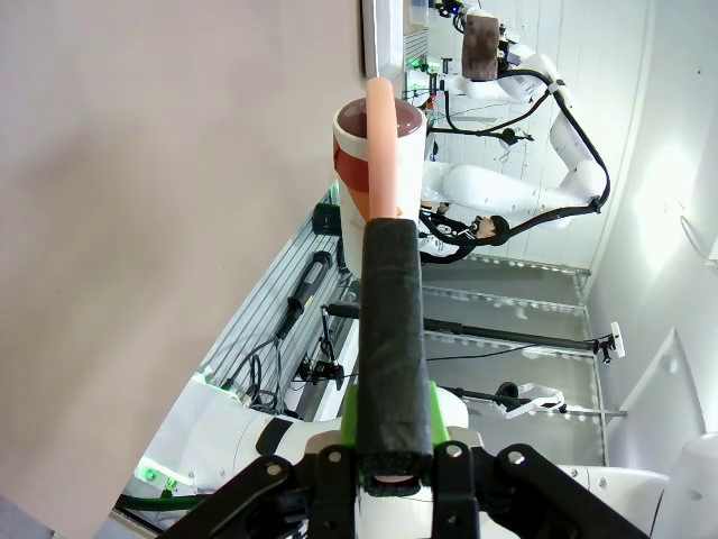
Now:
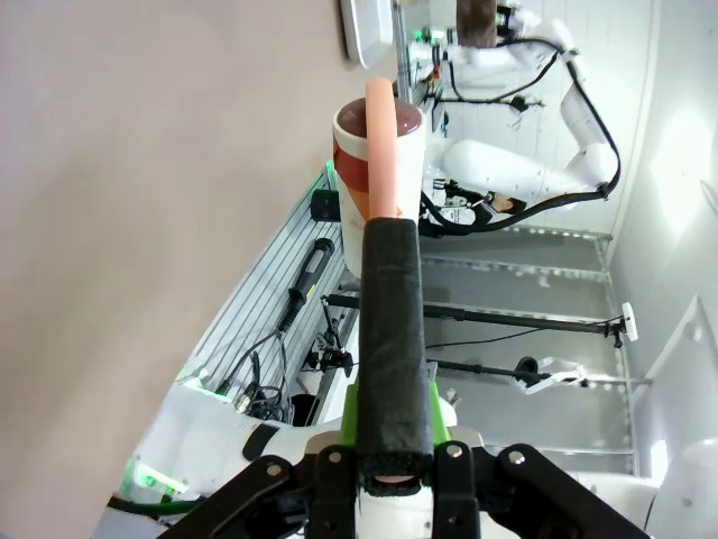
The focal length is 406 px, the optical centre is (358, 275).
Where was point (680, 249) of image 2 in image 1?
[659, 284]
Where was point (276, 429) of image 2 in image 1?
[290, 423]
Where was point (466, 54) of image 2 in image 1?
[461, 84]
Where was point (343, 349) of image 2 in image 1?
[336, 362]
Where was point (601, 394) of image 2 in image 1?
[576, 425]
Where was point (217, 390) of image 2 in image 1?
[222, 386]
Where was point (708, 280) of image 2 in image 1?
[686, 313]
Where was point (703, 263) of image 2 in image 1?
[682, 297]
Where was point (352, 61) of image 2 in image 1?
[368, 79]
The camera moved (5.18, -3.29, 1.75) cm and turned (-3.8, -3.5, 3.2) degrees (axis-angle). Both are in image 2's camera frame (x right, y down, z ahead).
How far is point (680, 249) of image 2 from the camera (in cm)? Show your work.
Same point in image 1: (659, 284)
Lens distortion: too large to triangulate
Estimated depth ≈ 235.0 cm
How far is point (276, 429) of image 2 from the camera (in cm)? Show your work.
Same point in image 1: (290, 423)
Lens distortion: too large to triangulate
Estimated depth ≈ 44.5 cm
